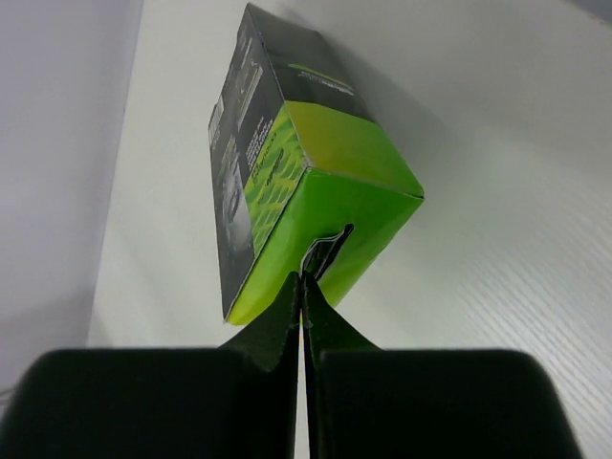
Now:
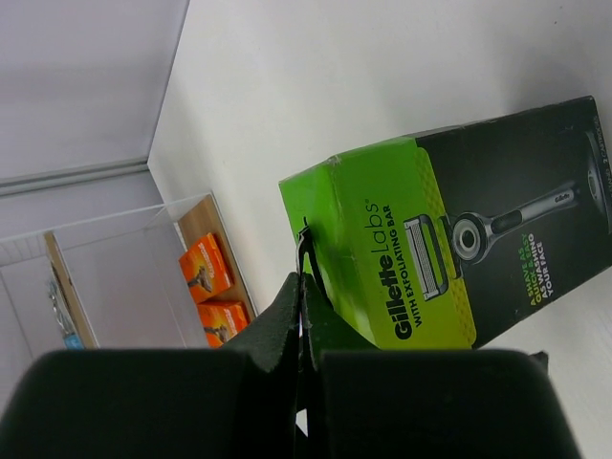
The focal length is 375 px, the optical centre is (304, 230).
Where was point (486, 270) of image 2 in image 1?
out of view
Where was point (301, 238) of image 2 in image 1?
moved
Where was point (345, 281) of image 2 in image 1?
moved
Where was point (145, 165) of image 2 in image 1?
hidden
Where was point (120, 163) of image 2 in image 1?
hidden
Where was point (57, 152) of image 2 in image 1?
out of view
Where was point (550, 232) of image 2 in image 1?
out of view
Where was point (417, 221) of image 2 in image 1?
out of view
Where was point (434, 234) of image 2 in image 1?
out of view
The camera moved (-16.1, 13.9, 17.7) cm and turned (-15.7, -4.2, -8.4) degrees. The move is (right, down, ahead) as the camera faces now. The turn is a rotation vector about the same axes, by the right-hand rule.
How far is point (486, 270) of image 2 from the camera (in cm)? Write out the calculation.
Same point in image 1: out of view, so can't triangulate
Estimated depth: about 15.7 cm
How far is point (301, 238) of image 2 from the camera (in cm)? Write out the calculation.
Same point in image 1: it moved, so can't triangulate
Estimated depth: about 14.8 cm
